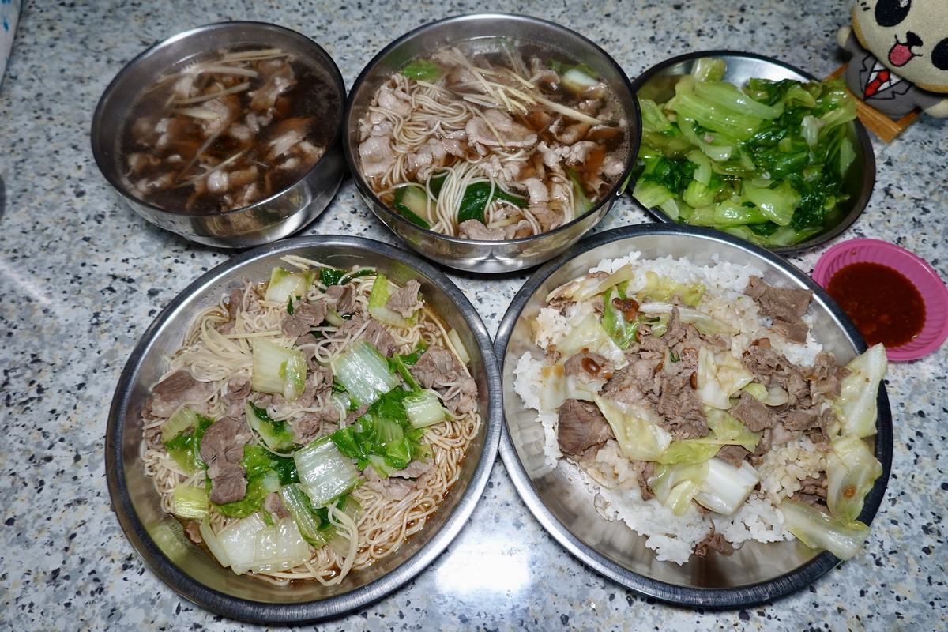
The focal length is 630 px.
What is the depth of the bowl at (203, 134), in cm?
43.2
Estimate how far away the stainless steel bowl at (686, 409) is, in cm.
37.0
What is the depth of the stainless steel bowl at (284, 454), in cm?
37.0
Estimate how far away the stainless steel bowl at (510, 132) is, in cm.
42.1
